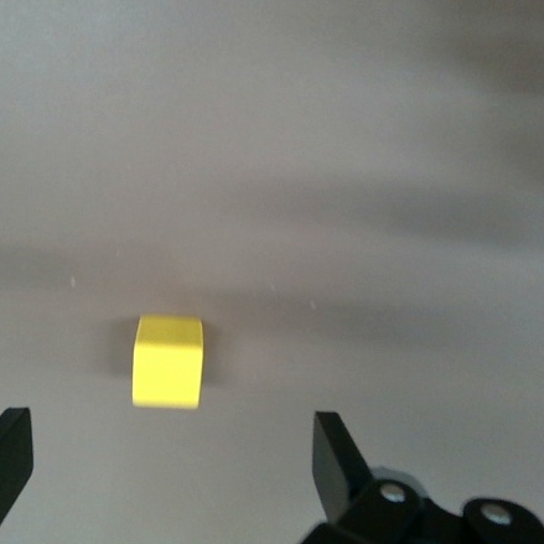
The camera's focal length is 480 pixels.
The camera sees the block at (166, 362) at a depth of 34 cm.
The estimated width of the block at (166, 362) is 5 cm.
